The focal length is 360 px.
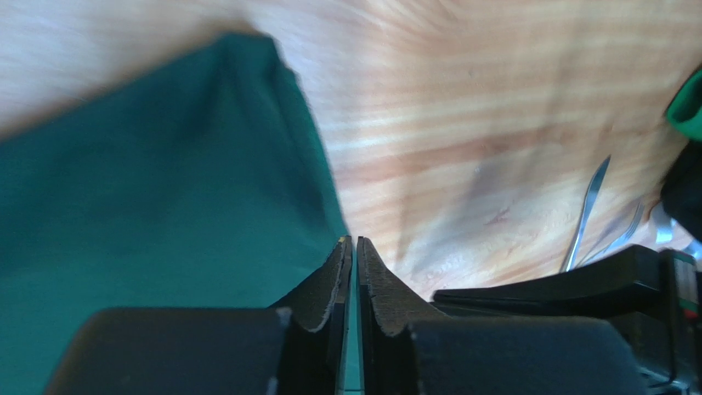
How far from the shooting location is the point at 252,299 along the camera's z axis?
0.191m

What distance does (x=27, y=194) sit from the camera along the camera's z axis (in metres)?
0.119

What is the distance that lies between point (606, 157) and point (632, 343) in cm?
21.0

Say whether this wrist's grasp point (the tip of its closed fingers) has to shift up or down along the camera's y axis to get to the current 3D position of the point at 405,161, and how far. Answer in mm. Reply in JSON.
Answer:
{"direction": "up", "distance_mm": 40}

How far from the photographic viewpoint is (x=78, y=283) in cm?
14.4

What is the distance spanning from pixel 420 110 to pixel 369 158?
3.5 centimetres

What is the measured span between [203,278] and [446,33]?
16.2cm

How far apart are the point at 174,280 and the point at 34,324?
5.3cm

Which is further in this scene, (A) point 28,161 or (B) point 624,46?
(B) point 624,46

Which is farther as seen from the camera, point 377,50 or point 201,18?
point 377,50

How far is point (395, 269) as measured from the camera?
24.0cm

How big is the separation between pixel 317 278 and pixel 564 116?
219 millimetres

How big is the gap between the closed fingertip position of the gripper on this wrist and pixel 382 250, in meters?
0.076

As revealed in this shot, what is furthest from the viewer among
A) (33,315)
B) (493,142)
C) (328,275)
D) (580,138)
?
(580,138)

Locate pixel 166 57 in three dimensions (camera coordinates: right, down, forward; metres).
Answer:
(-0.063, -0.048, 0.117)

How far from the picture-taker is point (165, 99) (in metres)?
0.123

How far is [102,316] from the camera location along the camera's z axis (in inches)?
1.30

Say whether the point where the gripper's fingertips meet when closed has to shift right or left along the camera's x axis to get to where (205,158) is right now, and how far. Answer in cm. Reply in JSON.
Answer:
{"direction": "left", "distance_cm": 5.9}

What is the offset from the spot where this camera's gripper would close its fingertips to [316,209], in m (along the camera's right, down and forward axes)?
(-0.019, -0.015, 0.030)

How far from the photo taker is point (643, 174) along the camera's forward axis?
34.8cm

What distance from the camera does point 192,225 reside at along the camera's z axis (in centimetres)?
15.4

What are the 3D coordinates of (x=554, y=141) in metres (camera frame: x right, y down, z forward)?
(0.139, -0.042, 0.247)

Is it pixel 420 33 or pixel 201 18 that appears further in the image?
pixel 420 33

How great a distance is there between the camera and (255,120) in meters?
0.141

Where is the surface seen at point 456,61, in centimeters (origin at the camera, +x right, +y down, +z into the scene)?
(4.9, -6.8, 17.3)

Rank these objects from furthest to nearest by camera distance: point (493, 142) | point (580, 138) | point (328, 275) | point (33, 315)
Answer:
point (580, 138)
point (493, 142)
point (33, 315)
point (328, 275)

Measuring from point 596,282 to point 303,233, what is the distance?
0.473 ft
